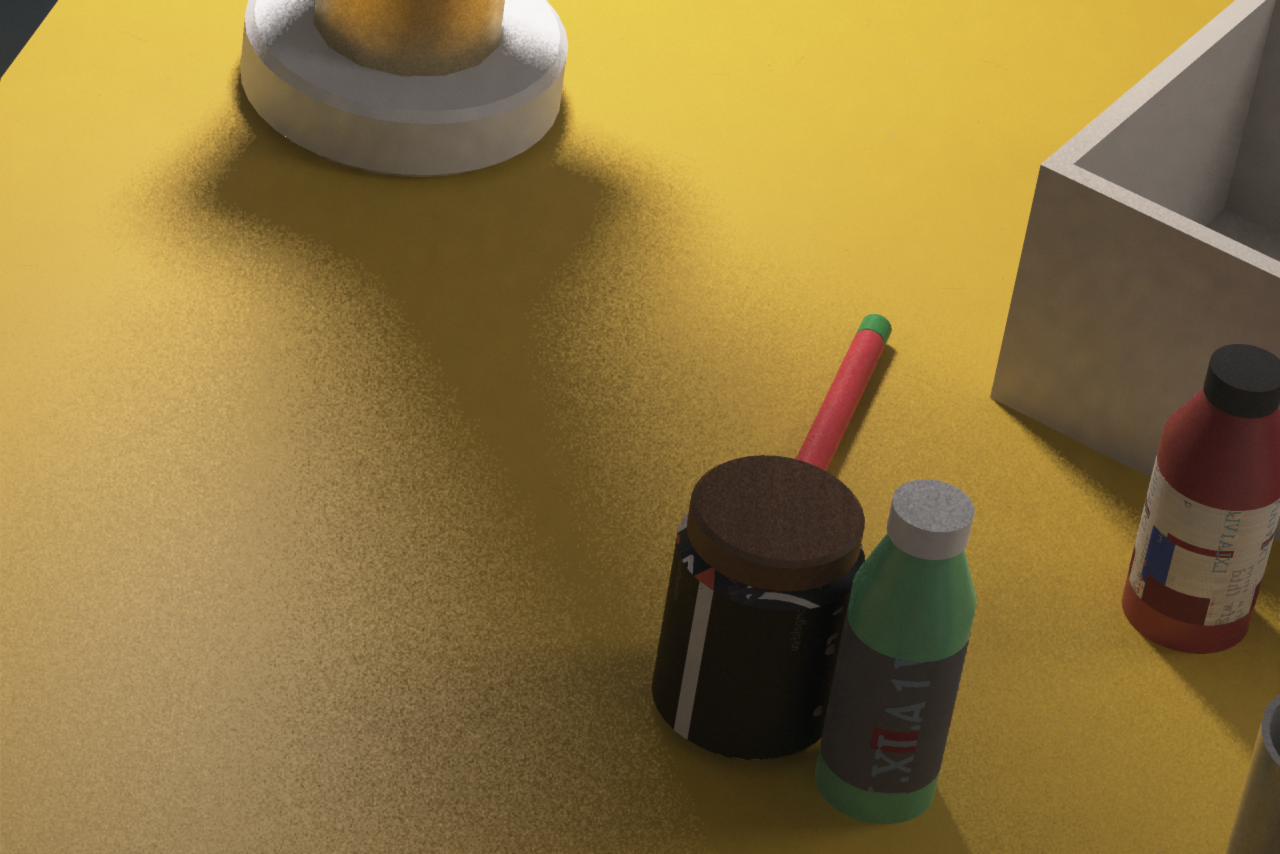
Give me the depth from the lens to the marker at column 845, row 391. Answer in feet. 6.4
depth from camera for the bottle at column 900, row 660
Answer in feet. 5.6
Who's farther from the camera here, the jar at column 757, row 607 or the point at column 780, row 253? point at column 780, row 253
